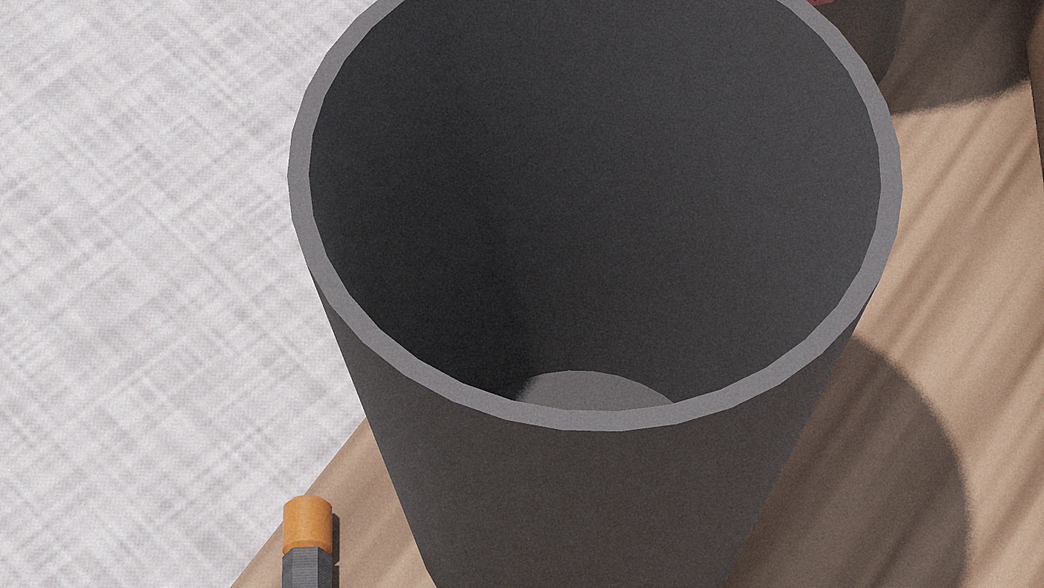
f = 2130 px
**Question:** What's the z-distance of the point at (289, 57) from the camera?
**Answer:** 44.9 cm

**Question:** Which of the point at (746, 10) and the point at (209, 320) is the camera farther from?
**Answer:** The point at (209, 320)

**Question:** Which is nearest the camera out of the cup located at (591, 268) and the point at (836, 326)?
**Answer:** The point at (836, 326)

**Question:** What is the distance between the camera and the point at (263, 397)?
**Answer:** 40.5 cm

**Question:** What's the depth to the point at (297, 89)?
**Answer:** 44.4 cm

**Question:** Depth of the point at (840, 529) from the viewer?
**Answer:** 38.9 cm

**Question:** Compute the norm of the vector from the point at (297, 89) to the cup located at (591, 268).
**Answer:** 9.7 cm

